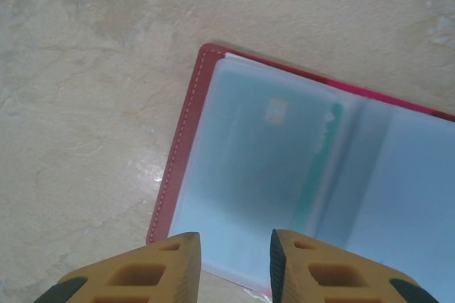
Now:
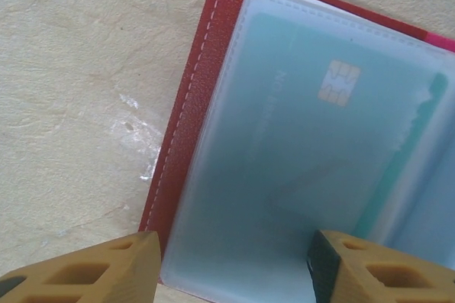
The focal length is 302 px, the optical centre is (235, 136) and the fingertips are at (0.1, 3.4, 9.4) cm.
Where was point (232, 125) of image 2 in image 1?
[211, 140]
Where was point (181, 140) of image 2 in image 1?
[180, 152]
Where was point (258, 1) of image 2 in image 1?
[224, 64]
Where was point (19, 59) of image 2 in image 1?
[78, 103]
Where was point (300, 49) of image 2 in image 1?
[251, 92]
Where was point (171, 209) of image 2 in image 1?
[174, 201]
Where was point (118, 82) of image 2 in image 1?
[141, 116]
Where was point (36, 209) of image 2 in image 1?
[81, 206]
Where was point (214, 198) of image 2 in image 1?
[201, 189]
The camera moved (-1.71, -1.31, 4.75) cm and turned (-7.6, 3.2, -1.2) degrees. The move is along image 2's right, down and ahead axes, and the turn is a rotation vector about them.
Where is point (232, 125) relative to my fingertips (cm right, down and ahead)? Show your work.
Same point in image 1: (211, 140)
Lens distortion: small
Corrected for the turn = (211, 140) rotated by (7.6, -3.2, 1.2) degrees = (194, 99)
Disparity in x = 194 - 232 = -38 px
Pixels from centre = 194 - 235 = -41 px
Depth = (focal length · move right - pixels from centre · move ahead) / disparity = (302 · (-1.71) - (-41) · 4.75) / (-38) = (-516.42 - (-194.75)) / (-38) = -321.67 / (-38) = 8.5 cm
Right of the camera = (x - centre x) · depth / focal length = (232 - 235) · 8.5 / 302 = -0.1 cm
Down from the camera = (y - centre y) · depth / focal length = (125 - 136) · 8.5 / 302 = -0.3 cm
From the fingertips = (right, down, depth) - fingertips = (-0.1, -0.3, 8.5) - (0.1, 3.4, 9.4) = (-0.2, -3.7, -0.9) cm
Between the fingers? no
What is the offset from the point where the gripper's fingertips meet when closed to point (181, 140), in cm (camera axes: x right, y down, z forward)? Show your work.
Same point in image 1: (180, 152)
Lens distortion: small
Corrected for the turn = (180, 152) rotated by (7.6, -3.2, 1.2) degrees = (162, 110)
Disparity in y = 110 - 140 = -30 px
Pixels from centre = 110 - 136 = -26 px
Depth = (focal length · move down - pixels from centre · move ahead) / disparity = (302 · (-1.31) - (-26) · 4.75) / (-30) = (-395.62 - (-123.5)) / (-30) = -272.12 / (-30) = 9.1 cm
Right of the camera = (x - centre x) · depth / focal length = (181 - 235) · 9.1 / 302 = -1.6 cm
Down from the camera = (y - centre y) · depth / focal length = (140 - 136) · 9.1 / 302 = 0.1 cm
From the fingertips = (right, down, depth) - fingertips = (-1.6, 0.1, 9.1) - (0.1, 3.4, 9.4) = (-1.7, -3.3, -0.3) cm
Between the fingers? no
